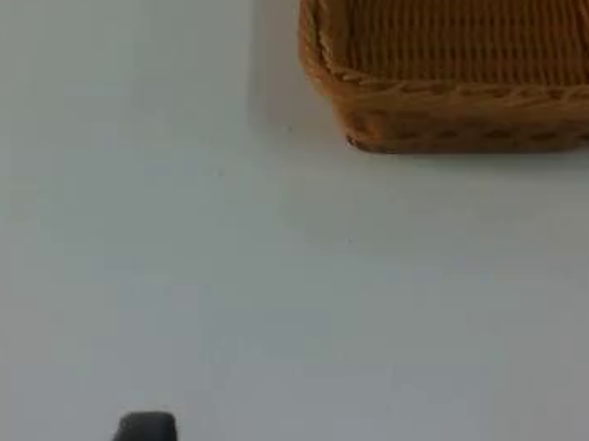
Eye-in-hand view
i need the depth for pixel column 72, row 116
0.546 metres, roughly.
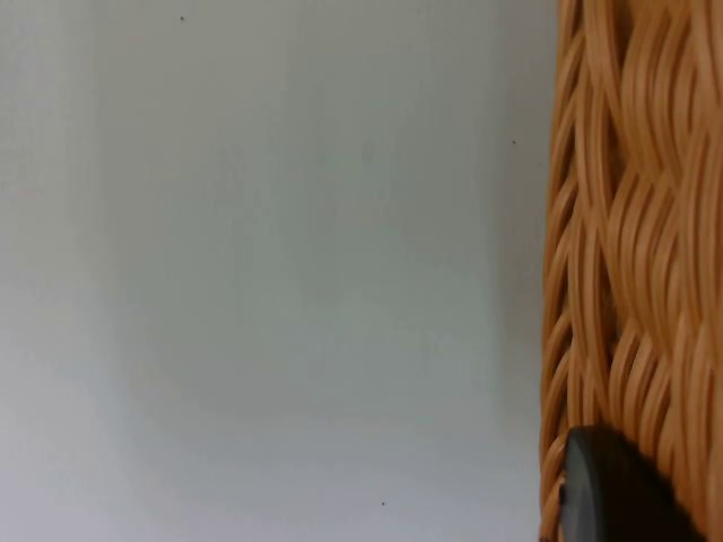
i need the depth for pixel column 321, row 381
0.268 metres, roughly.
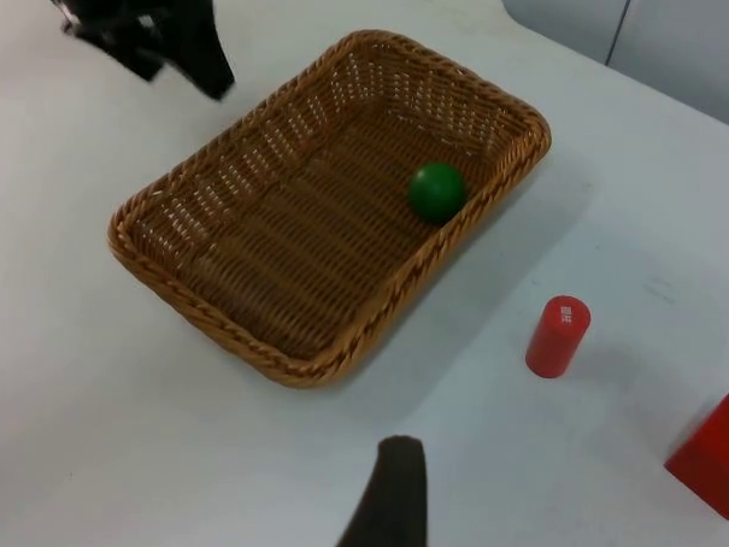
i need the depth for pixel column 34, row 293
0.538 metres, roughly.
